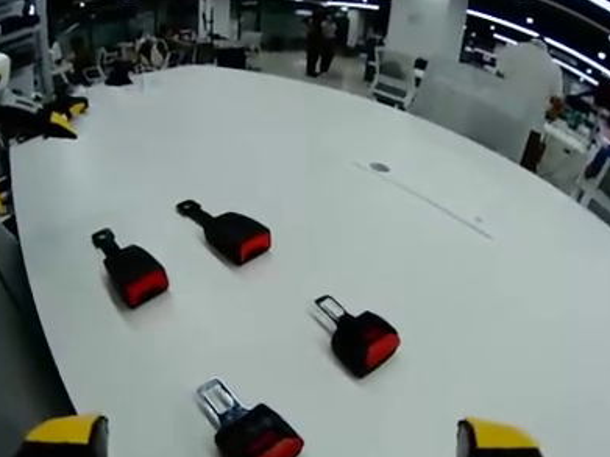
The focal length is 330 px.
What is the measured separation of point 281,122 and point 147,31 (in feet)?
17.02

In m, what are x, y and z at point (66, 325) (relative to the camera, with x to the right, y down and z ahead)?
(-0.233, 0.088, 0.252)

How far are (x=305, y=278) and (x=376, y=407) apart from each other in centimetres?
15.9

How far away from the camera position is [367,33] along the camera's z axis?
517.5 cm

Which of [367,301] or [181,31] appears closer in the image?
[367,301]

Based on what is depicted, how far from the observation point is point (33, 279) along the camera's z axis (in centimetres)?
29.0

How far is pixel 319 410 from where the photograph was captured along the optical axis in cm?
23.0

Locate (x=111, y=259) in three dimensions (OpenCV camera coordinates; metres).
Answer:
(-0.200, 0.027, 0.301)

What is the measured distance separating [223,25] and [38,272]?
6.06m

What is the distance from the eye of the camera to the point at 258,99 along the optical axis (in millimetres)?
1017

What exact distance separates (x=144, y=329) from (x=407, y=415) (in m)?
0.25

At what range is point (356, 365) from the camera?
0.847 ft

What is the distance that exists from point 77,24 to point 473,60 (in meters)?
6.38

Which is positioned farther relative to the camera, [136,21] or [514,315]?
[136,21]

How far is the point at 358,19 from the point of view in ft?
16.93

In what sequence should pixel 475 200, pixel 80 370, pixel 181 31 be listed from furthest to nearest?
1. pixel 181 31
2. pixel 475 200
3. pixel 80 370

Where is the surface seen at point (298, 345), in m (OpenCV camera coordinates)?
(-0.004, 0.103, 0.280)

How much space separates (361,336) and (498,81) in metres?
1.19

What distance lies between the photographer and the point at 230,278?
0.34 m

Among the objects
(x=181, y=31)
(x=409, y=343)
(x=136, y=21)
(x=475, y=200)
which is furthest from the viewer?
(x=181, y=31)

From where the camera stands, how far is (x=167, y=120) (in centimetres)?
78.0

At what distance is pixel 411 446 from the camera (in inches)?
8.28
